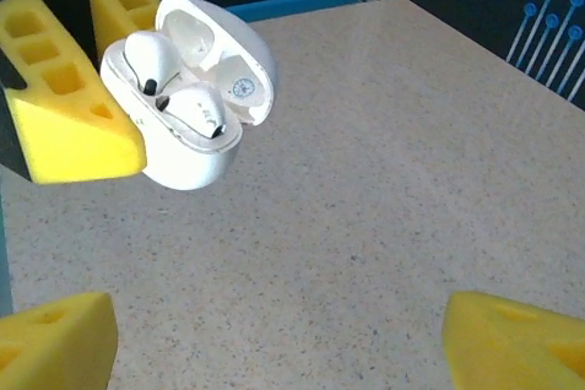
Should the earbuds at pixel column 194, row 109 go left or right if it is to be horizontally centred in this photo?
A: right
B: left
A: right
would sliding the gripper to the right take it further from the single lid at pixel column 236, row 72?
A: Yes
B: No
A: Yes
